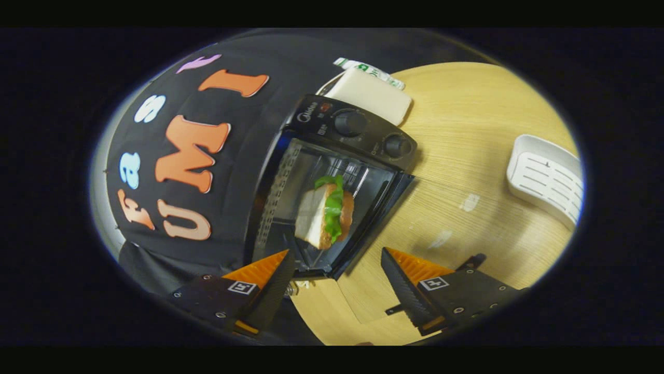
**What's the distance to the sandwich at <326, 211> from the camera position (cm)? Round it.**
22 cm

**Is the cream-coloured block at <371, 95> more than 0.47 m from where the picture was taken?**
No

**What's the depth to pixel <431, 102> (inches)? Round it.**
9 in

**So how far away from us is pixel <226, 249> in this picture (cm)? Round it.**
78 cm

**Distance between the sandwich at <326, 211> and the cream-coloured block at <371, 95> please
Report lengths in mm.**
226 mm

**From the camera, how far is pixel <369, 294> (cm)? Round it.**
23 cm

